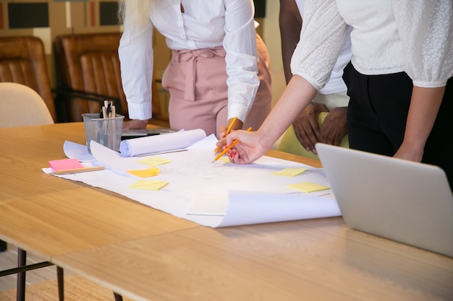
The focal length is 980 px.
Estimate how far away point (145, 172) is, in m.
2.067
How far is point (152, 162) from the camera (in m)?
2.198
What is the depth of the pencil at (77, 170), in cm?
209.8
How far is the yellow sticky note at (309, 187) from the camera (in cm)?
195.8
